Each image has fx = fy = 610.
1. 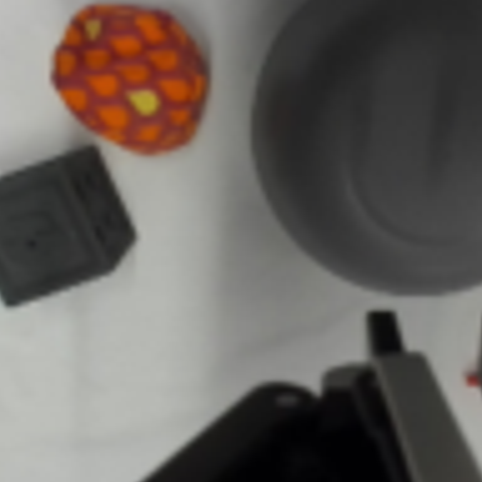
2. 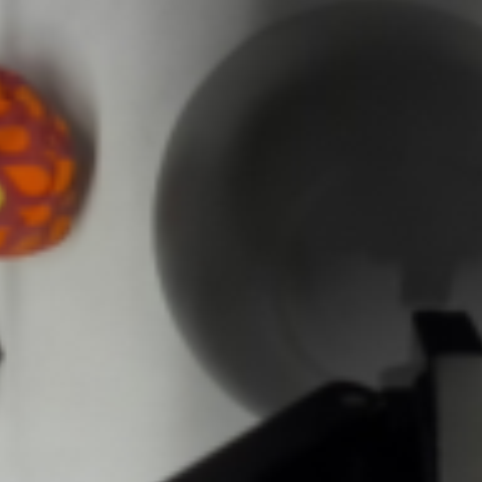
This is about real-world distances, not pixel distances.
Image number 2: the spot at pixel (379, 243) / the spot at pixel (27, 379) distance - 168 millimetres
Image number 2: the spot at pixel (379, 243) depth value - 182 millimetres
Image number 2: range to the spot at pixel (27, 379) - 269 millimetres
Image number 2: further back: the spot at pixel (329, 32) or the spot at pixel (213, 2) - The spot at pixel (213, 2)
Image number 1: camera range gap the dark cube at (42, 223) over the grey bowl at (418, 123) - 41 millimetres
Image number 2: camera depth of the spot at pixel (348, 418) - 103 millimetres
